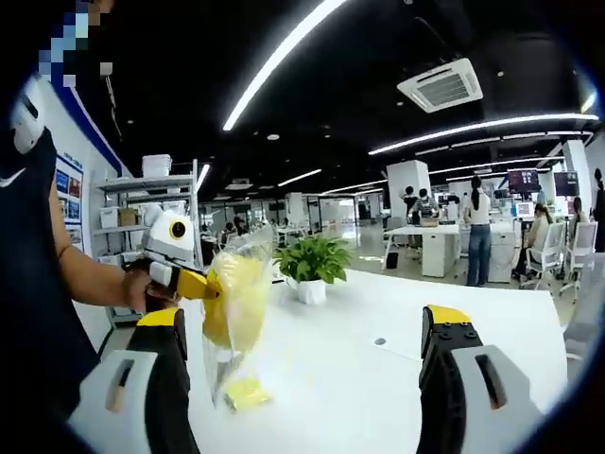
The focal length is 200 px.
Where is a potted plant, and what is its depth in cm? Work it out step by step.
Pixel: (316, 260)
Edges: (293, 278), (349, 254)
Size in pixels = sqrt((349 - 293)**2 + (278 - 254)**2) = 61 px
Physical size ~ 28.6 cm
Distance from the camera = focal length * physical size / size in pixels = 200 * 28.6 / 61 = 93.8 cm
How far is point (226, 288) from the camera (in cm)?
14.3
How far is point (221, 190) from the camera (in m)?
5.734
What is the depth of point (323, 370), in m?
0.448
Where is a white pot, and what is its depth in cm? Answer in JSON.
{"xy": [312, 290], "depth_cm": 89.6}
